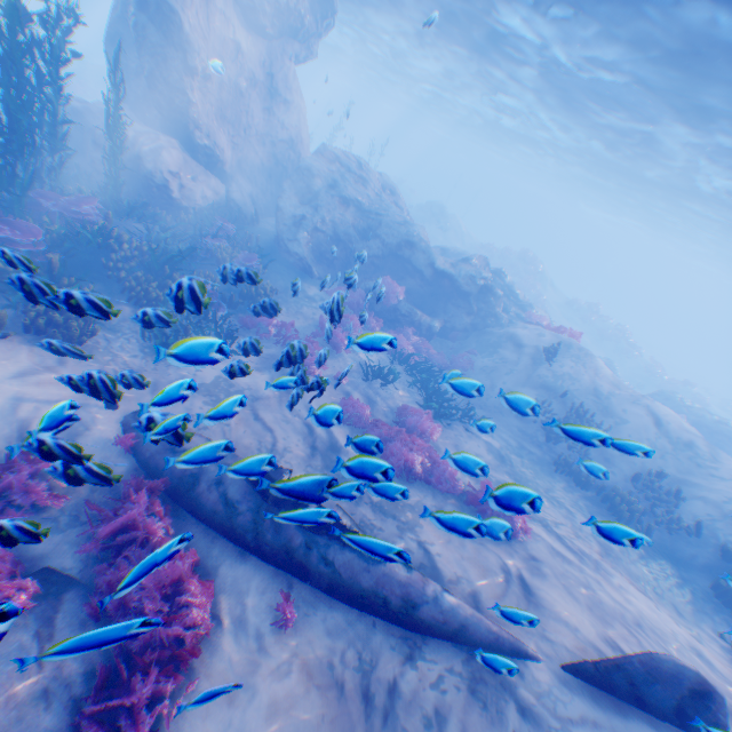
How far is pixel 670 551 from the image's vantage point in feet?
33.1

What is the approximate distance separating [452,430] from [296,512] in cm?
951

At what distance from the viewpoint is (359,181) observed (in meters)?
18.4

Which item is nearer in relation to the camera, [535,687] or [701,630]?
[535,687]

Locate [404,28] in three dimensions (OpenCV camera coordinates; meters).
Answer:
(2.32, -20.50, 22.20)

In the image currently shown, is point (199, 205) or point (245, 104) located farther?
point (245, 104)

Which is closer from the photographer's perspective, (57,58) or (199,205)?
(57,58)

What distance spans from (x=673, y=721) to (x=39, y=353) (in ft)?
40.5

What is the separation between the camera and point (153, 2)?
41.1ft

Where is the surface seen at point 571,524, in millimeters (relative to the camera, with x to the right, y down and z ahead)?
(5289, 4081, 9430)

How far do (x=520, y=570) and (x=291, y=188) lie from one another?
17.0 m

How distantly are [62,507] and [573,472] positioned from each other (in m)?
13.4

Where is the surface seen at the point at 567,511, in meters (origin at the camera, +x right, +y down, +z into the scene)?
(5.54, 4.00, 10.04)

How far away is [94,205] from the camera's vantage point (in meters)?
11.0

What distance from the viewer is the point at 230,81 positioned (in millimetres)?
15758

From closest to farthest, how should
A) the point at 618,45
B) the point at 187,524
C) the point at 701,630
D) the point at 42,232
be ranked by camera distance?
the point at 187,524 → the point at 701,630 → the point at 42,232 → the point at 618,45

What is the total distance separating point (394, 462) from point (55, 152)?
1282 centimetres

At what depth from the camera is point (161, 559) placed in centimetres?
327

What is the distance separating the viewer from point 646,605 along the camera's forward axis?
7.68 metres

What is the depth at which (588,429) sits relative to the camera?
13.7ft

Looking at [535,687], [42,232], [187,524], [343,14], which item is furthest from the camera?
[343,14]

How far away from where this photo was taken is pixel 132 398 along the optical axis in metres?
7.95

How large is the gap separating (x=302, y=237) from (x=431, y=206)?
2396 centimetres
